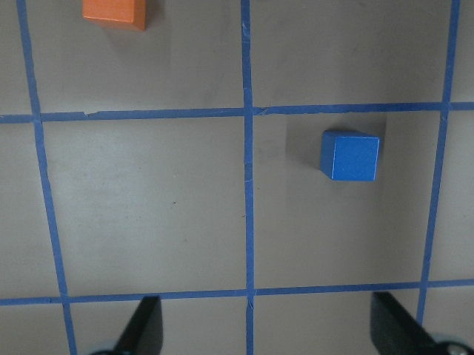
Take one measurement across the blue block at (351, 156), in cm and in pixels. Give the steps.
Real size ≈ 6.4 cm
Opposite edges: (320, 154), (377, 158)
Size in pixels = √((377 - 320)² + (158 - 154)²) = 57 px
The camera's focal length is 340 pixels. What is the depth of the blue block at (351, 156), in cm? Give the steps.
Distance = focal length · real size / size in pixels = 340 · 6.4 / 57 = 38.2 cm
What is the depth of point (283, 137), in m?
0.41
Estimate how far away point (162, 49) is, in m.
0.39
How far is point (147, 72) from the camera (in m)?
0.39
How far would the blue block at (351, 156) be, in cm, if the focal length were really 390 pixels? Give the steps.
Distance = focal length · real size / size in pixels = 390 · 6.4 / 57 = 43.8 cm
